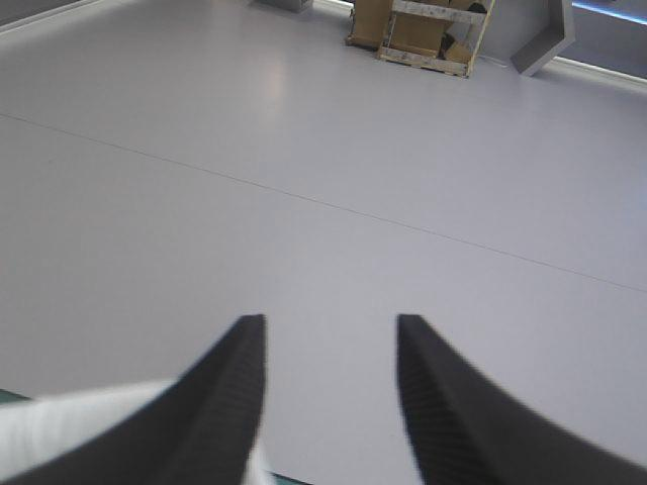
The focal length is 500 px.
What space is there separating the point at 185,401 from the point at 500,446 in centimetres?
4.8

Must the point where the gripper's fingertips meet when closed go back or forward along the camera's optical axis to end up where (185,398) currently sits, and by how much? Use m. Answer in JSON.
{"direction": "back", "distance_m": 0.040}

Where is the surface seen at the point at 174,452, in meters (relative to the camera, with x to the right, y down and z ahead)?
(-0.020, 0.031, 0.066)

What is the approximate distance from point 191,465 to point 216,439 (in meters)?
0.012

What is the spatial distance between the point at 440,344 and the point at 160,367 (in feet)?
1.034

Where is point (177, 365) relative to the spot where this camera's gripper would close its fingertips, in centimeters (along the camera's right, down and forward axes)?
(-10.9, 7.7, 25.1)

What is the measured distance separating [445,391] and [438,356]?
13 millimetres

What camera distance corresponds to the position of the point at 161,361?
1.228 ft

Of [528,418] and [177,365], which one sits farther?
[177,365]

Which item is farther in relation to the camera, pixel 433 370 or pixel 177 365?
pixel 177 365

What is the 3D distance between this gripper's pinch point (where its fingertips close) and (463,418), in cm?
5.1

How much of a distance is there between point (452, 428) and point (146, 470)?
0.147ft

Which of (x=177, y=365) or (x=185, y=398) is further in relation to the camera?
(x=177, y=365)

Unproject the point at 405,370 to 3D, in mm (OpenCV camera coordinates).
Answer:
(18, 34, 111)

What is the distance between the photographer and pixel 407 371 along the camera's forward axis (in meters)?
0.109

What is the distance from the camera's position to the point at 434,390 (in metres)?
0.090

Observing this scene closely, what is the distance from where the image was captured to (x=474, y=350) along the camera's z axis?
0.440 m

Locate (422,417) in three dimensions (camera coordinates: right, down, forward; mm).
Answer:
(20, 39, 98)

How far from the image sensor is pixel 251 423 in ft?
0.350

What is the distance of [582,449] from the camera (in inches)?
2.65

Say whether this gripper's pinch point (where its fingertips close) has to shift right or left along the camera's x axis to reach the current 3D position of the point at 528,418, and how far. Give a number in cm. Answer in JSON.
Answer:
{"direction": "right", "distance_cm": 3.0}

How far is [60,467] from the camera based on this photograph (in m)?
0.063

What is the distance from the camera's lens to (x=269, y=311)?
1.418ft

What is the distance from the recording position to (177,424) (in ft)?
0.243

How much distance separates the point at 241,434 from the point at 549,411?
380mm
